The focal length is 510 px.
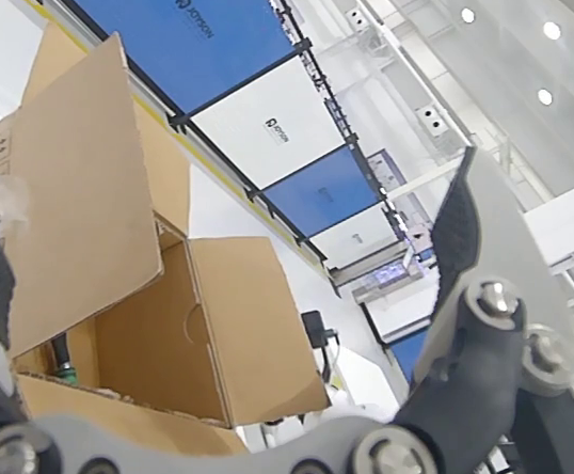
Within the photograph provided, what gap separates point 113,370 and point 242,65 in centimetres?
304.7

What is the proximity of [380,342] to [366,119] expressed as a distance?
12.884 feet

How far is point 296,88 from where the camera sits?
379.1 cm

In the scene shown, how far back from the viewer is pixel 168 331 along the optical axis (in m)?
0.63

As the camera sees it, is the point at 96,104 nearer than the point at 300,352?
Yes

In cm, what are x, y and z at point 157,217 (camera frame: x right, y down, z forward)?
(-15.4, -2.1, 60.7)

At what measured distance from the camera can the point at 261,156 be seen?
4413mm

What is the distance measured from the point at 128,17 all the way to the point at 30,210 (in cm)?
272.8

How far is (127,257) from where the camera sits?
1.043ft

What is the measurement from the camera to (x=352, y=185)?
548.8 cm

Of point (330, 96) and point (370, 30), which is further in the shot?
point (370, 30)

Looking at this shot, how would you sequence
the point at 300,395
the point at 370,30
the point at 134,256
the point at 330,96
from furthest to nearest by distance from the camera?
the point at 370,30 > the point at 330,96 > the point at 300,395 > the point at 134,256

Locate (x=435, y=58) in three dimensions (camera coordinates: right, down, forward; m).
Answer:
(2.973, -3.519, 10.134)

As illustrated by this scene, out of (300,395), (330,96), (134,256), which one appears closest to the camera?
(134,256)

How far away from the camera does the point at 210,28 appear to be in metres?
3.00

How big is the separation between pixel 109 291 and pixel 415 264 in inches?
307.61

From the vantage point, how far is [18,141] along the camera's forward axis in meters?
0.39

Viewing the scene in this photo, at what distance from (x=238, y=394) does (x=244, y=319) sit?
0.08m

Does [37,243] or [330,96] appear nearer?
[37,243]

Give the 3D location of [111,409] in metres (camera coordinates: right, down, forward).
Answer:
(-0.125, 0.123, 0.377)

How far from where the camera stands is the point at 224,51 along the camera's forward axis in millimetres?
3202

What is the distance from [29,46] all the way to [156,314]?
1977mm

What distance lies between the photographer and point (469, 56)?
1016.5cm
